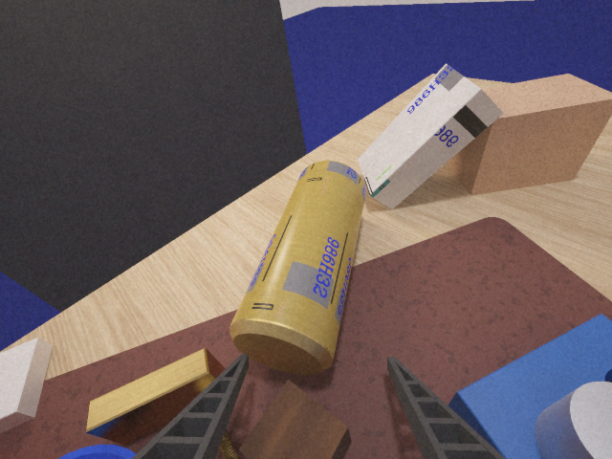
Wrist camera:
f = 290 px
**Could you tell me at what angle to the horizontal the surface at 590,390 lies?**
0°

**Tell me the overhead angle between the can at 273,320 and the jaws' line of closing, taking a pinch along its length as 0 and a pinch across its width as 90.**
76°

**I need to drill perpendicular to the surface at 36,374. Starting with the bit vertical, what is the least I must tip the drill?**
90°

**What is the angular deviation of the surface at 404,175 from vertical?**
0°

